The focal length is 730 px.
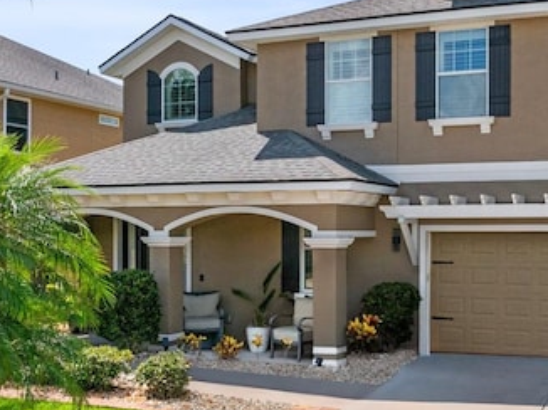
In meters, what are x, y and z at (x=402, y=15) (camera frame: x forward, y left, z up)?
(12.85, -2.26, 3.32)

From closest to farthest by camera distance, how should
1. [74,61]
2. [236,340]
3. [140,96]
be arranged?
[236,340] < [140,96] < [74,61]

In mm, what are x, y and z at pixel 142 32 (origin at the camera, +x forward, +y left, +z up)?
(17309, 2918, 3866)

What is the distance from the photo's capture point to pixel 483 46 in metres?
12.5

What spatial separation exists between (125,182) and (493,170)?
6.49 m

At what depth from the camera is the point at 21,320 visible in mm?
6577

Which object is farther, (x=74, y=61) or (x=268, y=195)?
(x=74, y=61)

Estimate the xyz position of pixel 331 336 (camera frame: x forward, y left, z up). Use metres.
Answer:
(11.60, -0.93, -2.11)

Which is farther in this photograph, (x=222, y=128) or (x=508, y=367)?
(x=222, y=128)

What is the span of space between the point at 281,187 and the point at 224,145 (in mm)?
2893

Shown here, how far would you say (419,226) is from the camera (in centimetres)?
1260

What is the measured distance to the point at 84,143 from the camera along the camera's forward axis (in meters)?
23.5

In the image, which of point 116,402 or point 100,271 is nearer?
point 100,271

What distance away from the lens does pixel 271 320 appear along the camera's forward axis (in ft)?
43.3

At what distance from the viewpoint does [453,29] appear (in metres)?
12.7

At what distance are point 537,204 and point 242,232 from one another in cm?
571

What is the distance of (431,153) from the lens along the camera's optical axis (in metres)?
12.8

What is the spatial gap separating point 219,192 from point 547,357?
20.3 feet

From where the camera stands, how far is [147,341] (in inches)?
517

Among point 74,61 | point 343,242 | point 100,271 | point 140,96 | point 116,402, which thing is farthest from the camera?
point 74,61

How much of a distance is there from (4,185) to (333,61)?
840cm

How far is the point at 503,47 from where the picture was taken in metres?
12.3

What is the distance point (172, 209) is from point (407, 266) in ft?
14.0
